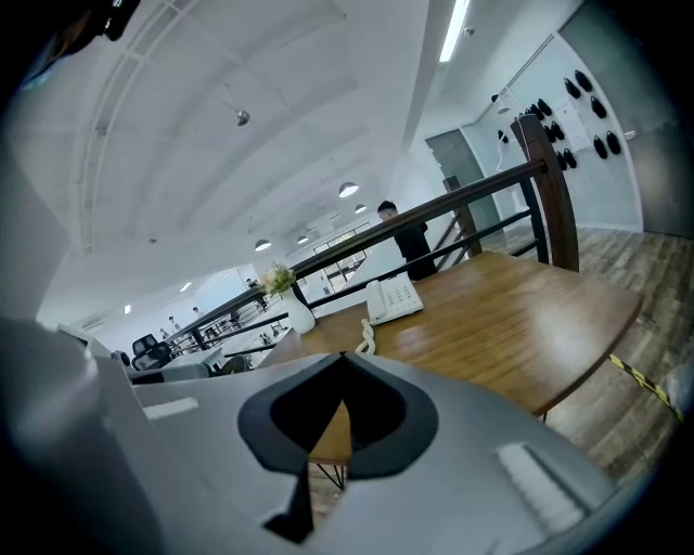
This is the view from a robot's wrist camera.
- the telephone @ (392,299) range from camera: 0.60 metres
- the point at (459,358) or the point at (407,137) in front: The point at (459,358)
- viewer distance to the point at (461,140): 2.69 metres
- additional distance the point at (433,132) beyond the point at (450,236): 0.55 metres
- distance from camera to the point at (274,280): 0.65 metres
